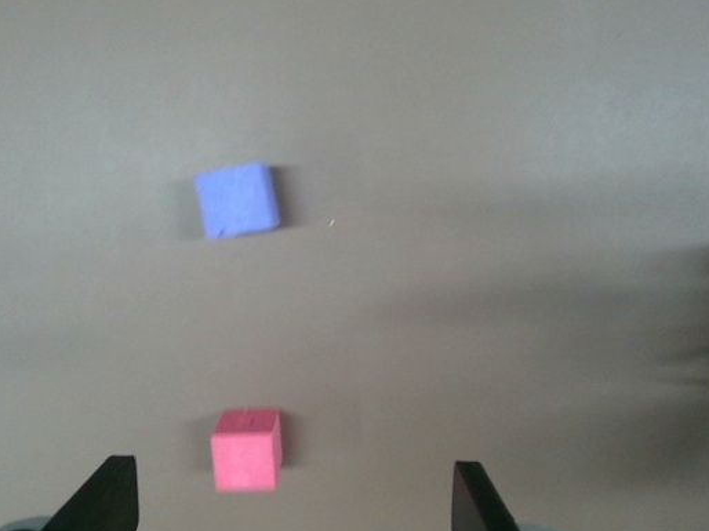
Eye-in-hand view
### Does the left side of the frame lie nearer to the red-pink cube near (247,442) than the right side does?
Yes.

### If you stood behind the camera looking the way it points, which hand would be on the side of the red-pink cube near (247,442): right or left?
Left.

